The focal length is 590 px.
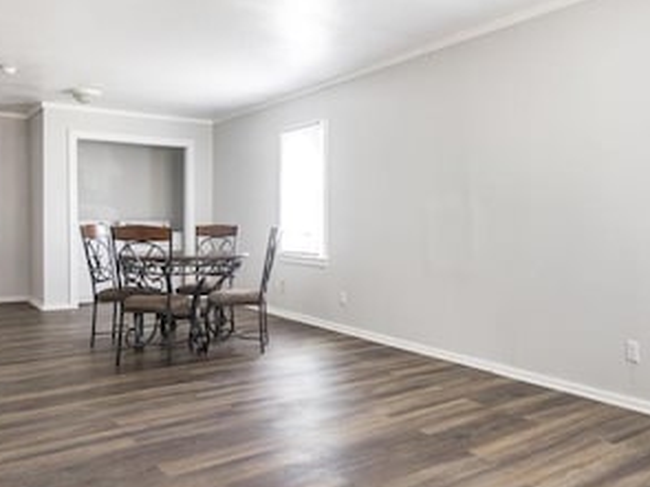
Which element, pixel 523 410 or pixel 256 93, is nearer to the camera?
pixel 523 410

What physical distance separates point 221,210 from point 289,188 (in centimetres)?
165

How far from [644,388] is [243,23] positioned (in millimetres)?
3376

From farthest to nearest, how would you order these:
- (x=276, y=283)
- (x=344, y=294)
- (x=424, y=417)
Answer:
1. (x=276, y=283)
2. (x=344, y=294)
3. (x=424, y=417)

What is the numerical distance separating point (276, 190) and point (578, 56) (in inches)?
148

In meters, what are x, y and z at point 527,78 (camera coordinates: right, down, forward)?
(1.34, -1.09, 3.82)

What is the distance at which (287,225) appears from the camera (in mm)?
6527

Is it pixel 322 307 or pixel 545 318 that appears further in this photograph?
pixel 322 307

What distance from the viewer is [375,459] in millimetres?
2664

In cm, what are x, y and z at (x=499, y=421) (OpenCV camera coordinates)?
(92, 93, 314)

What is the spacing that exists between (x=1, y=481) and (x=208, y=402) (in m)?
1.22

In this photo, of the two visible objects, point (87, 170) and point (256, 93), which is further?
point (87, 170)

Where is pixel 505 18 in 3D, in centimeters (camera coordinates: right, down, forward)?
(122, -152, 390)

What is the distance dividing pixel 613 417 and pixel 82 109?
6.33 m

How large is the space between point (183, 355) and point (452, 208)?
2369 millimetres

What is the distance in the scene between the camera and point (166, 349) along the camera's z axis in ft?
15.9

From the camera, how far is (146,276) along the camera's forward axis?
4.88 metres

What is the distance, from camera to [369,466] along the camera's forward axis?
2594mm

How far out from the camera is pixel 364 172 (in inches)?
207

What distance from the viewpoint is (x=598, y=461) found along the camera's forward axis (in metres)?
2.64

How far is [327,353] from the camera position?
4.73 metres

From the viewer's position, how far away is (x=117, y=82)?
228 inches

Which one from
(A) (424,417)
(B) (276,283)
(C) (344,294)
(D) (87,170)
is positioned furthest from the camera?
(D) (87,170)
